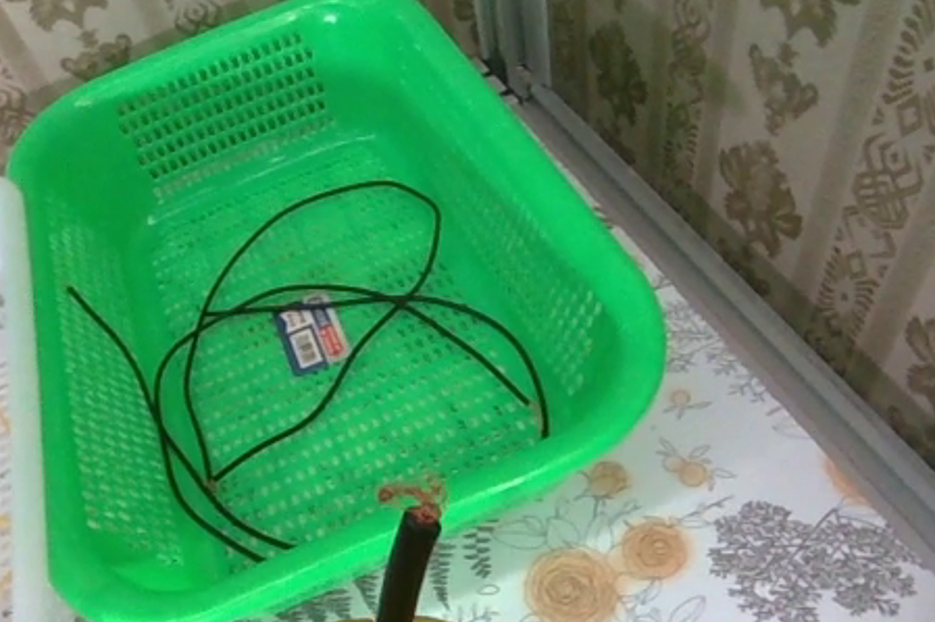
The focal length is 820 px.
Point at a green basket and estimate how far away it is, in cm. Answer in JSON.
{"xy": [617, 354], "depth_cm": 32.4}
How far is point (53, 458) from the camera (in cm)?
33.9
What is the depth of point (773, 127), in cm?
40.3
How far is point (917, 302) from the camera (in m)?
0.361
